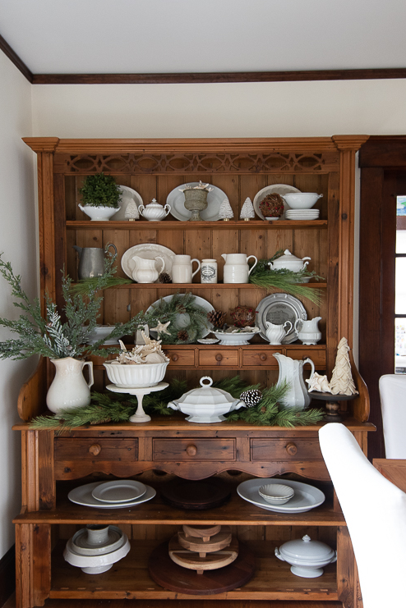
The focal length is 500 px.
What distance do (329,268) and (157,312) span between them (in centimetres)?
85

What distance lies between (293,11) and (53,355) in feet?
5.61

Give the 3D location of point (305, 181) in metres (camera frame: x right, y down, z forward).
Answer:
(0.52, -0.62, 2.58)

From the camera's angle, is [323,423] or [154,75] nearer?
[323,423]

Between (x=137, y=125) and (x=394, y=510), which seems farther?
(x=137, y=125)

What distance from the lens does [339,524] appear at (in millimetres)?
2059

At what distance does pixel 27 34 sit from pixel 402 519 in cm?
235

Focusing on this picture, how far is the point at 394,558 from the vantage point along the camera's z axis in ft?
2.66

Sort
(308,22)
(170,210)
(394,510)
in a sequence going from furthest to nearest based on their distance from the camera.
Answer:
(170,210) → (308,22) → (394,510)

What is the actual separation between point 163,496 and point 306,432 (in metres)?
0.77

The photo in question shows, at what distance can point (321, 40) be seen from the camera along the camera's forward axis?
7.43 ft

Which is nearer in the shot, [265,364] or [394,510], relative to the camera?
[394,510]

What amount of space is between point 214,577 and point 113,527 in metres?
0.55

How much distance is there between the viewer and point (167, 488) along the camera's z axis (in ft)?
7.86

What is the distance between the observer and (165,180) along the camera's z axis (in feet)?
8.55

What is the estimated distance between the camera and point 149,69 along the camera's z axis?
8.40 feet

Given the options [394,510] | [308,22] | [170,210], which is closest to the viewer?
[394,510]

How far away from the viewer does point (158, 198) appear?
260 cm

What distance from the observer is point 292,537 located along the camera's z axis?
100 inches

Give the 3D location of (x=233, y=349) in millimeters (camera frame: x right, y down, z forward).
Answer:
(146, 219, 2372)

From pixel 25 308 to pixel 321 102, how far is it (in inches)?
69.3

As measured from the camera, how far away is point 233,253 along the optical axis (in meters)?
2.56

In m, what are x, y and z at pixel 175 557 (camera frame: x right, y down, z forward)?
(-0.12, 1.15, 2.25)
